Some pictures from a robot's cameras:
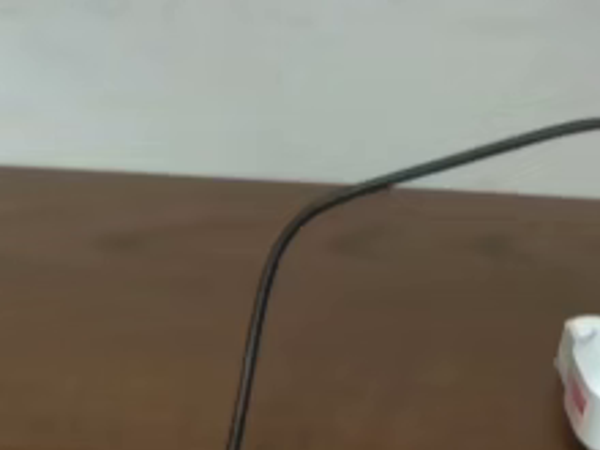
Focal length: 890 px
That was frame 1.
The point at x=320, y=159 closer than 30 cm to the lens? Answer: no
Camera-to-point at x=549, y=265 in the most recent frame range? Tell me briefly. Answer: Somewhere near 50.7 cm.
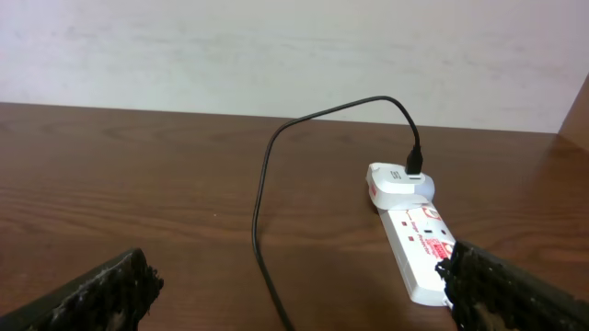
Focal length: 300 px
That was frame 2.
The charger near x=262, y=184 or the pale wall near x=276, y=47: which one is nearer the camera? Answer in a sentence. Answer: Pretty sure it's the charger.
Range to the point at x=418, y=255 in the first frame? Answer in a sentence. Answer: It's about 51.5 cm away.
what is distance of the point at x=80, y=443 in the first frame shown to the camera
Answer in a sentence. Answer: That's 35.9 cm.
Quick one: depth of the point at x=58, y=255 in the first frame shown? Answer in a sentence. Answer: The depth is 50.6 cm.
